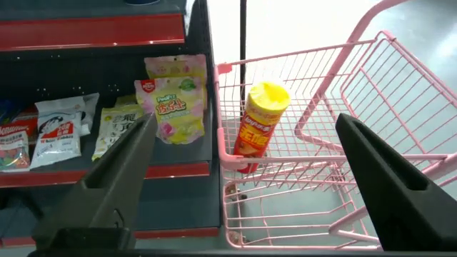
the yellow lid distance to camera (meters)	0.39
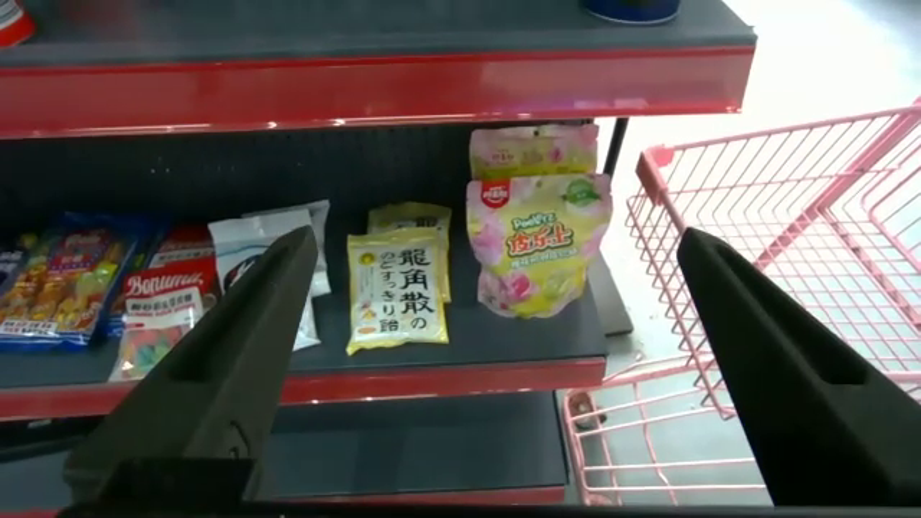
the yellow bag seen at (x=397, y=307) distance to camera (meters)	0.63
